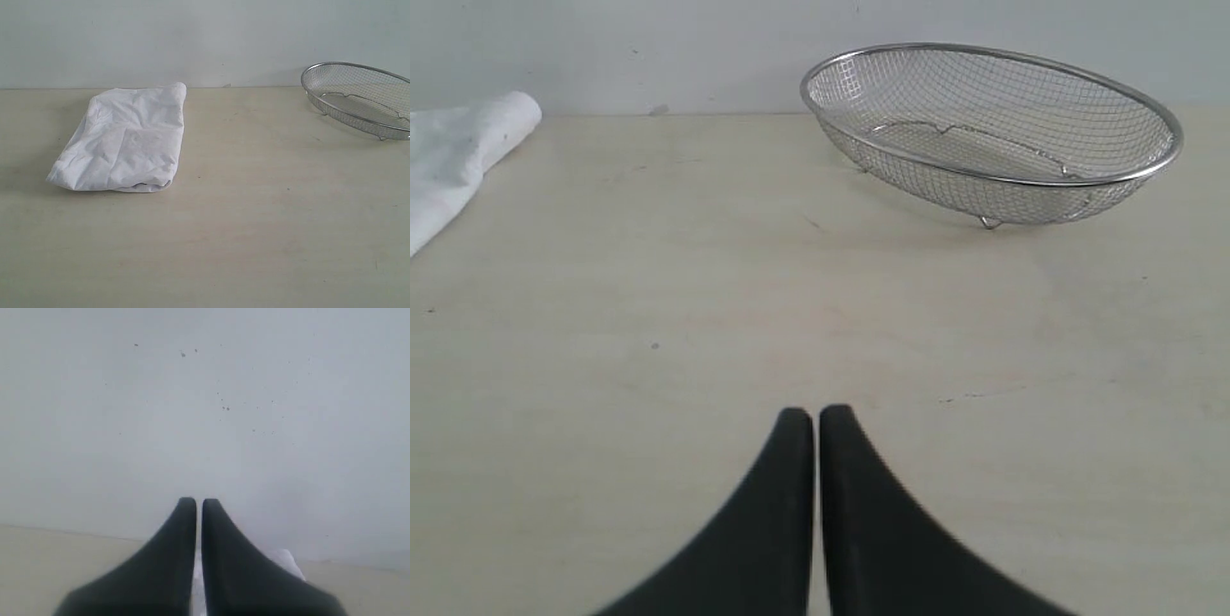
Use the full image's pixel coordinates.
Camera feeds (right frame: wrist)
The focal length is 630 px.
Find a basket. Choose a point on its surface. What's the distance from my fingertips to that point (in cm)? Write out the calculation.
Where the fingertips would meet: at (815, 448), depth ≈ 12.0 cm
Basket: at (995, 135), depth ≈ 61.7 cm
Forward = object depth - fingertip depth = 61.7 - 12.0 = 49.7 cm
Right of the fingertips ≈ 17.3 cm
Down from the fingertips ≈ -17.3 cm
Distance = √(forward² + right² + down²) = √(49.7² + 17.3² + (-17.3)²) = 55.4 cm
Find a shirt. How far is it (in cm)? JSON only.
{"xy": [461, 155], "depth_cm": 56.2}
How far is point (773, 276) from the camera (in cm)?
44.5
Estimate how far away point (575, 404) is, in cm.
35.2
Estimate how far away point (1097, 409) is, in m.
0.339
